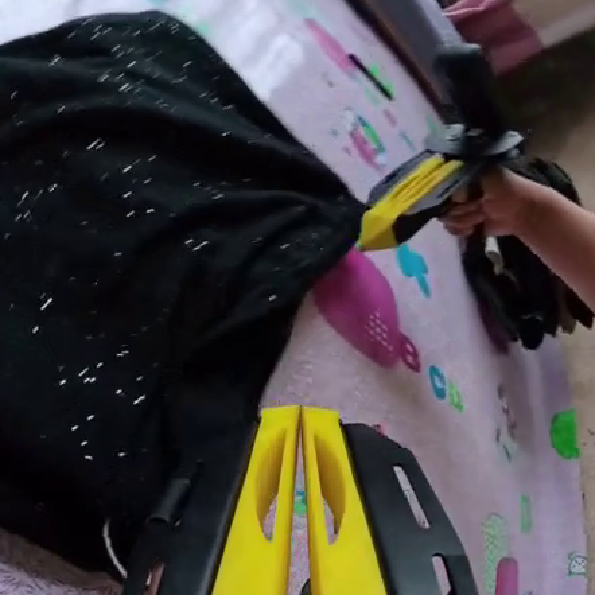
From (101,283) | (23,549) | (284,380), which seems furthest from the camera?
(284,380)

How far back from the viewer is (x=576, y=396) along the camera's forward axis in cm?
75.7

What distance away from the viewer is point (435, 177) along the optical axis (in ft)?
0.862

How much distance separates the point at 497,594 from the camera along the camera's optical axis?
13.64 inches

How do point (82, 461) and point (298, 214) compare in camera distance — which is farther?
point (298, 214)

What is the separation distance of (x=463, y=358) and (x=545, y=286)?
10.38 inches

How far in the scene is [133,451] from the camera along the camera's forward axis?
0.133 meters

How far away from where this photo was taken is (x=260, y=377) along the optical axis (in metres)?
0.204

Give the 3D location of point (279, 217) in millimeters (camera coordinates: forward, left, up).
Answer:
(253, 12, 53)

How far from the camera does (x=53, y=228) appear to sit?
156 millimetres

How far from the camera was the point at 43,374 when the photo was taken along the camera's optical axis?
12.5 cm

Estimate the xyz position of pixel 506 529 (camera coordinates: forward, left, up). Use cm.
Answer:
(43.0, -31.6, -32.4)

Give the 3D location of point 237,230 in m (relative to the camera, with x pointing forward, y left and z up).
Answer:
(0.227, 0.035, 0.040)

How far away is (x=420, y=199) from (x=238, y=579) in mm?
248

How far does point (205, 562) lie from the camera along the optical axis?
62mm

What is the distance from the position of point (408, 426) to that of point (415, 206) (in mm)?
195

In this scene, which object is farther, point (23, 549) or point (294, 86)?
point (294, 86)

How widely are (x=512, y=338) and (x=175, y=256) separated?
0.792m

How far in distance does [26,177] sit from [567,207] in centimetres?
38.9

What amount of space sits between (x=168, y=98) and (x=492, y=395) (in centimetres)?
58.4

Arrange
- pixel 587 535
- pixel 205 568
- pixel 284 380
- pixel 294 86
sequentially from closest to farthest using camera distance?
pixel 205 568, pixel 284 380, pixel 294 86, pixel 587 535

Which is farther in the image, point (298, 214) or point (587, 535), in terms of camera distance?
point (587, 535)

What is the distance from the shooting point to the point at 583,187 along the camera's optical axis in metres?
1.018
